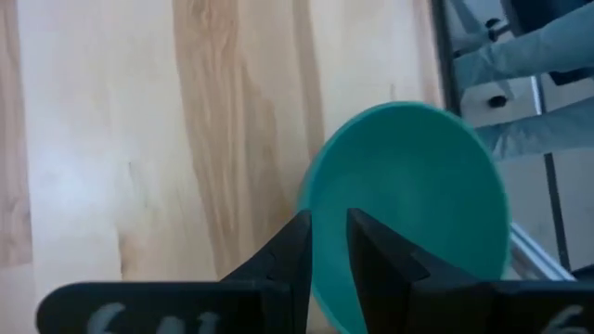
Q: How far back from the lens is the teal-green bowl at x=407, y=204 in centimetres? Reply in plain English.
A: I'd say 24 centimeters.
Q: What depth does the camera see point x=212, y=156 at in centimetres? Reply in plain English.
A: Point x=212, y=156 sits about 21 centimeters away.
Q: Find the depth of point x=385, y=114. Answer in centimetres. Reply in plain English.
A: 19 centimeters from the camera.
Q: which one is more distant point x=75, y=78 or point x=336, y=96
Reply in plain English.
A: Probably point x=336, y=96.
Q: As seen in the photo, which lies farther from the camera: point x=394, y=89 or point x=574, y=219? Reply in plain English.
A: Point x=574, y=219 is further.
